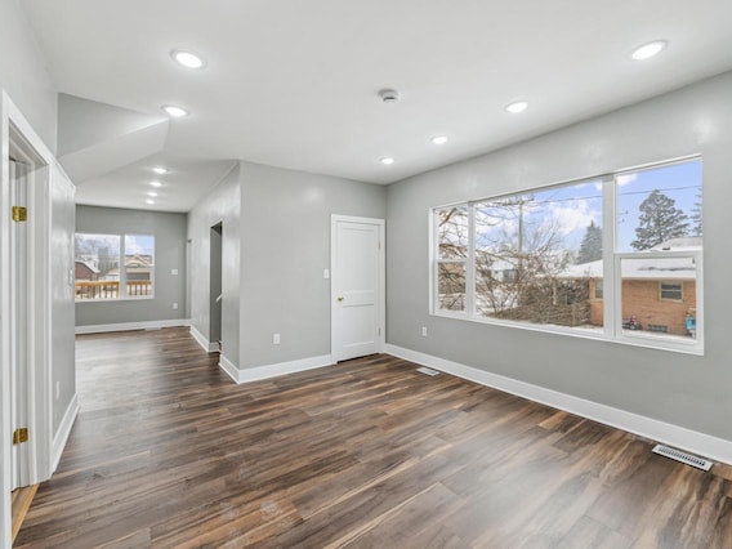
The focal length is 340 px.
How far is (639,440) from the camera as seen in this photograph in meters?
2.70

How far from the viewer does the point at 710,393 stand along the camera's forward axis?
245 centimetres

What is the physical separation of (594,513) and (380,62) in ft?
9.72

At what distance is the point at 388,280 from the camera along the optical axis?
5339 millimetres

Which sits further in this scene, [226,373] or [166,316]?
[166,316]

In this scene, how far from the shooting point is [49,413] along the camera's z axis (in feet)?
7.31

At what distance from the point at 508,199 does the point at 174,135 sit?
139 inches

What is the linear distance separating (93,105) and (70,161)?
48 cm

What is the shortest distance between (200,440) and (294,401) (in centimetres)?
97

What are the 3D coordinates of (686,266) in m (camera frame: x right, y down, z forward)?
(2.41, -0.06, 2.61)

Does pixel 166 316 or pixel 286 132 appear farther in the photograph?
pixel 166 316

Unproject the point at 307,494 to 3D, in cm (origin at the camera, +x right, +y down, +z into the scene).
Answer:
(-36, 133, 209)

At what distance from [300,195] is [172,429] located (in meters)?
3.00

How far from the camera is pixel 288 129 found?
127 inches

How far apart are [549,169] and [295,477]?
343 centimetres

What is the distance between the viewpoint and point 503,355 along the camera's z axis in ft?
12.4

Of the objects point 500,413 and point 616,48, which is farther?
point 500,413

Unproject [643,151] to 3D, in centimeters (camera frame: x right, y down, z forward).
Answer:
(220, -97, 274)

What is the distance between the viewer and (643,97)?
8.77 ft

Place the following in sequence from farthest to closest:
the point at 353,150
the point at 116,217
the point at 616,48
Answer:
the point at 116,217 > the point at 353,150 > the point at 616,48

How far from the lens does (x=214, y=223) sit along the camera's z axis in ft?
17.3

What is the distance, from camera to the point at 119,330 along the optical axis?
7272mm

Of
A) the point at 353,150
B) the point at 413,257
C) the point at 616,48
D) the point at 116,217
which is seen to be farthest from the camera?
the point at 116,217
